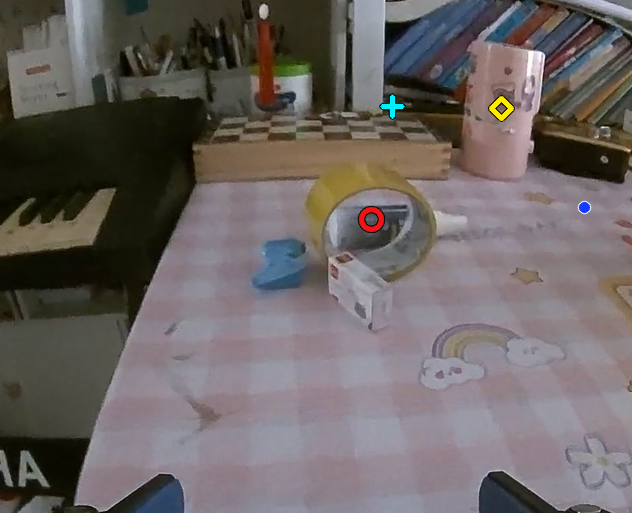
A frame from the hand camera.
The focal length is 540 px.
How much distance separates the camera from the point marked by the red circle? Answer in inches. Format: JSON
{"result_in": 17}
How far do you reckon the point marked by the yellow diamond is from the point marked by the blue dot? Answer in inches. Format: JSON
{"result_in": 6}
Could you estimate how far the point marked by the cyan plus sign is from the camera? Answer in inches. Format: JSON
{"result_in": 29}
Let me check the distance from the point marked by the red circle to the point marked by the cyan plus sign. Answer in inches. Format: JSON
{"result_in": 14}
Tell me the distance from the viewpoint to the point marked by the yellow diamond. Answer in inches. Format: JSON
{"result_in": 23}
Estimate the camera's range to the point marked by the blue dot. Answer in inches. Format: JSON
{"result_in": 22}
